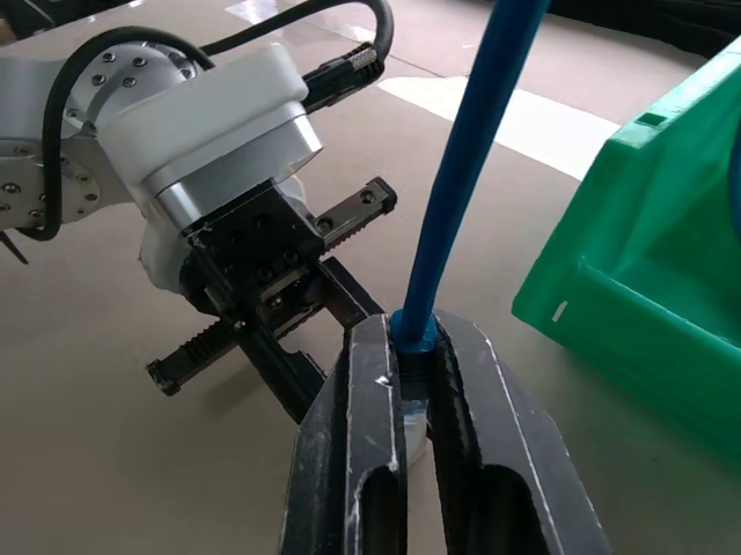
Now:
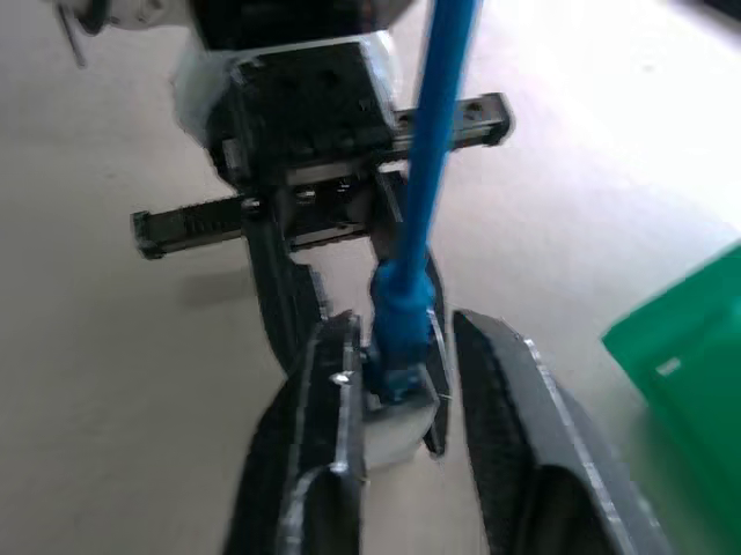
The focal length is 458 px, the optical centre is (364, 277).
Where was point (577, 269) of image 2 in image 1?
[478, 267]
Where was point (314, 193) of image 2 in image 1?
[281, 298]
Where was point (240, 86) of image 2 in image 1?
[204, 249]
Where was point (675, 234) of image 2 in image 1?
[534, 211]
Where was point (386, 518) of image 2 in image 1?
[420, 498]
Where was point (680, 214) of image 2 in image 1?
[532, 195]
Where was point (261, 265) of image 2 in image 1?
[261, 364]
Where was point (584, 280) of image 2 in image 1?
[485, 272]
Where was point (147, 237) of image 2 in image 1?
[165, 379]
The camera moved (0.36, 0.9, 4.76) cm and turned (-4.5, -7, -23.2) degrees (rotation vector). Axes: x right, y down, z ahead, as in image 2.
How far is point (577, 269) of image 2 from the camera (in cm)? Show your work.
Match in image 1: (478, 267)
Lens distortion: small
With the camera's turn undone = (478, 267) rotated by (4.5, 7, 23.2) degrees = (540, 290)
Shift in x = 540 - 577 = -37 px
Pixels from centre = 540 - 364 = 176 px
Depth = (focal length * move right - pixels from centre * move ahead) / shift = (458 * 0.36 - 176 * 4.76) / (-37) = (164.88 - 837.76) / (-37) = -672.88 / (-37) = 18.2 cm
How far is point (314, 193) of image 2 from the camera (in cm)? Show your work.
Match in image 1: (281, 298)
Lens distortion: small
With the camera's turn undone = (281, 298) rotated by (4.5, 7, 23.2) degrees = (342, 240)
Shift in y = 240 - 193 = 47 px
Pixels from centre = 240 - 277 = -37 px
Depth = (focal length * move down - pixels from centre * move ahead) / shift = (458 * 0.9 - (-37) * 4.76) / 47 = (412.2 - (-176.12)) / 47 = 588.32 / 47 = 12.5 cm
